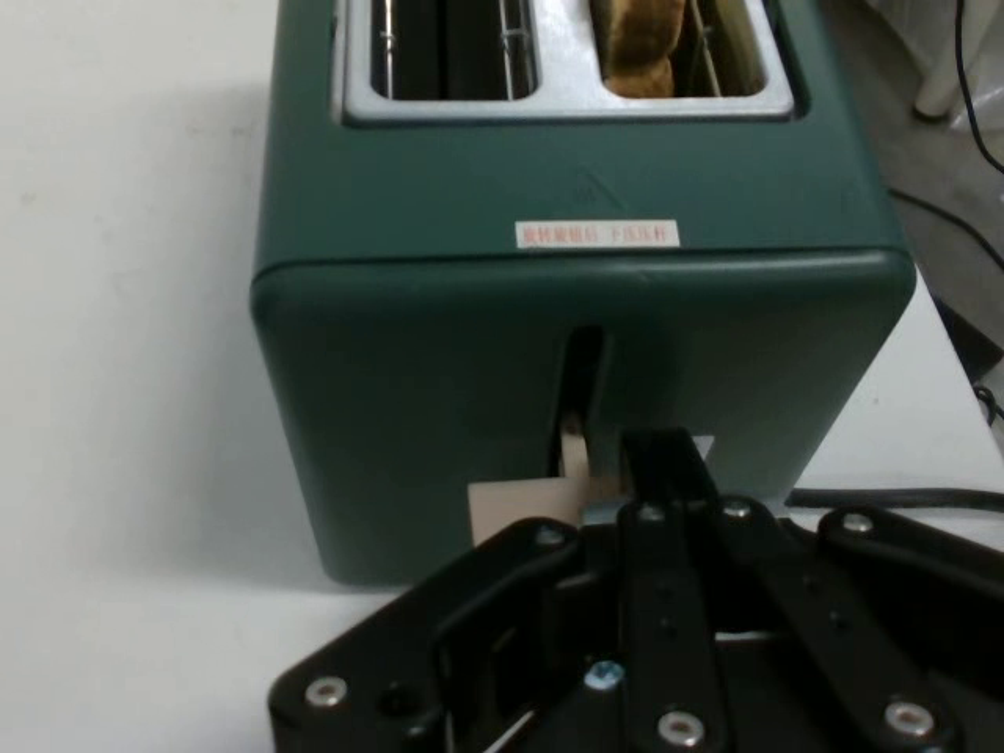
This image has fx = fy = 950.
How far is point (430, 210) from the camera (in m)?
0.18
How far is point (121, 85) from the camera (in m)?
0.43
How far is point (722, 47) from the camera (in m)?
0.23
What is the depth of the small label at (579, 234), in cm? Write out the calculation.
True size ~ 3.1 cm
Endpoints: (516, 234), (678, 234)
Size in pixels = 678 - 516 = 162 px
Distance = focal length * true size / size in pixels = 950 * 3.1 / 162 = 18.2 cm
